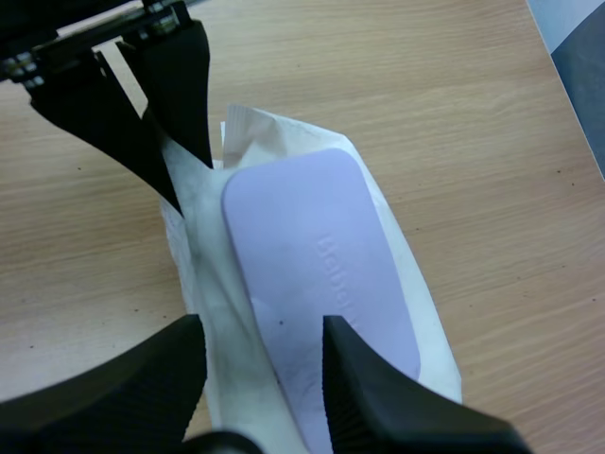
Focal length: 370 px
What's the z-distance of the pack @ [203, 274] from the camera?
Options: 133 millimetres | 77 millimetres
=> 133 millimetres
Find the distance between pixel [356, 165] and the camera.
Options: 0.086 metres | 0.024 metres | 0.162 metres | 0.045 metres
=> 0.162 metres
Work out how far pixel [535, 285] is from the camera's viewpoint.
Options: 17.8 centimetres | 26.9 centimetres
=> 26.9 centimetres
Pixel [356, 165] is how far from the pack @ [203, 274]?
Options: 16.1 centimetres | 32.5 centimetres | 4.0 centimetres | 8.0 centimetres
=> 8.0 centimetres
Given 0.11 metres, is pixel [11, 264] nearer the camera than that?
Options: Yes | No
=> No
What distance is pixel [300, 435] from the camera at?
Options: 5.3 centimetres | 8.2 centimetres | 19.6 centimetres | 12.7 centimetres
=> 12.7 centimetres
